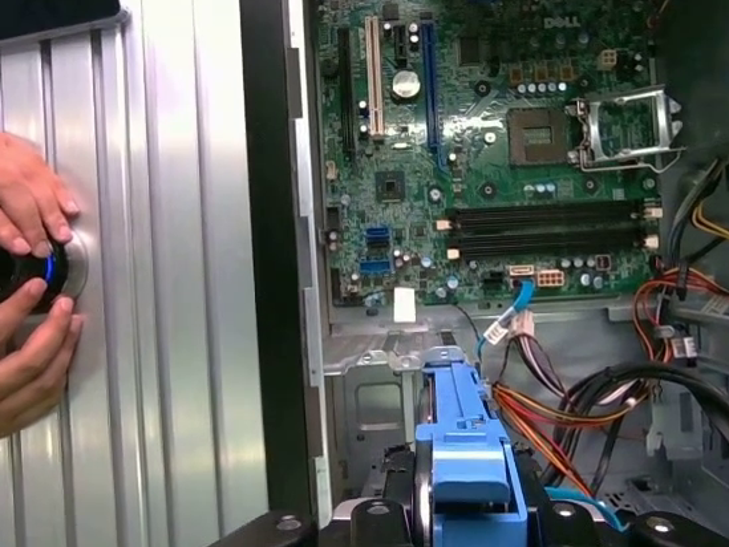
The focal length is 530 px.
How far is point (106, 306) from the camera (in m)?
0.404
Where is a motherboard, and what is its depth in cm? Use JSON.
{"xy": [461, 194], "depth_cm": 38.7}
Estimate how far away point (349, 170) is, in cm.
38.7
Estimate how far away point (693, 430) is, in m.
0.344
